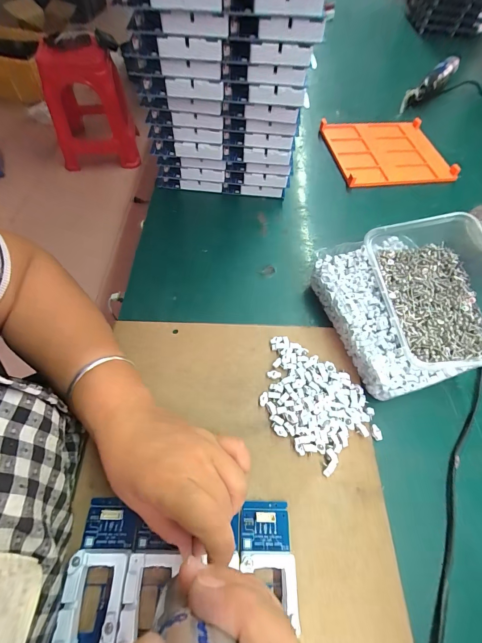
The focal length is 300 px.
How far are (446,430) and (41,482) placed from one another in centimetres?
34.0

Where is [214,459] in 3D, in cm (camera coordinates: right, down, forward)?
(-1.9, 10.0, 21.7)

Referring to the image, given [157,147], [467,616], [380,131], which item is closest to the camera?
[467,616]

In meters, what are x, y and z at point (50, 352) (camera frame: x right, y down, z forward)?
(-0.163, 0.026, 0.255)

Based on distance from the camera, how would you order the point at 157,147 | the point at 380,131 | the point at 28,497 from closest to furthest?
the point at 28,497 → the point at 157,147 → the point at 380,131

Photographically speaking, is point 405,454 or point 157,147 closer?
point 405,454

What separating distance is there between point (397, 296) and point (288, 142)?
0.236 meters

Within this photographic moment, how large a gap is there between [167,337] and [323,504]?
0.218 m

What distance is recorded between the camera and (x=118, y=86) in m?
1.483

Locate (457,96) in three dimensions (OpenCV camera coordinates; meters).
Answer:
(0.446, -0.463, 0.617)

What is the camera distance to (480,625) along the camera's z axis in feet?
0.739

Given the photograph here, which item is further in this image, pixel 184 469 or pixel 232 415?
pixel 232 415

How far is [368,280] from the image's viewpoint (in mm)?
344

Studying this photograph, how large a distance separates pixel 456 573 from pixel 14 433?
0.340 meters

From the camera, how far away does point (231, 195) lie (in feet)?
1.500

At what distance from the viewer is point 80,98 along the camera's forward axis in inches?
69.30

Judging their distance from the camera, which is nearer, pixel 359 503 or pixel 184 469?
pixel 184 469

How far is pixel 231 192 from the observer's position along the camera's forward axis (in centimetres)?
45.3

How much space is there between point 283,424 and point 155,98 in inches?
15.25

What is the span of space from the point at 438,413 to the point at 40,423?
34.2 centimetres

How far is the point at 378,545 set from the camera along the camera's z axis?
24.2cm

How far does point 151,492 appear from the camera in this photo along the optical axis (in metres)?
0.190

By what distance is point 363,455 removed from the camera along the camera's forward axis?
27.7 cm
